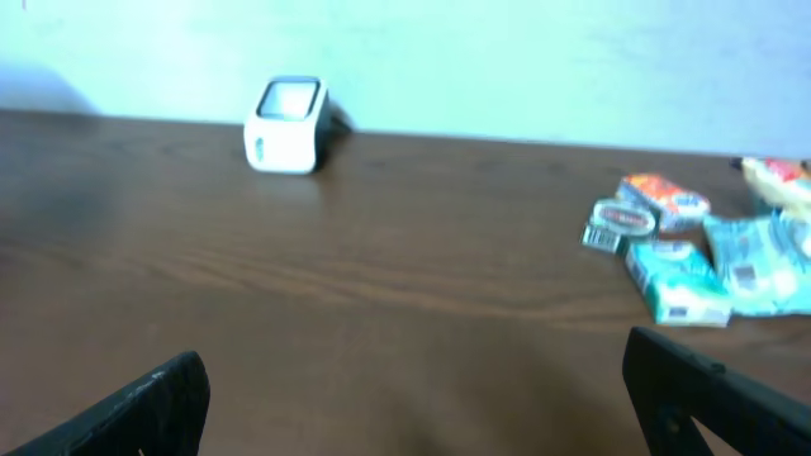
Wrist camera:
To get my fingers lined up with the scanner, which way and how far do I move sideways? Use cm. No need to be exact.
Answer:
Laterally, the scanner lies away from the gripper tips by 14 cm to the left.
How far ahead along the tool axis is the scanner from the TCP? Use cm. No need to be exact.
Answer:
Looking down the gripper's axis, the fingertips are behind the scanner by 41 cm.
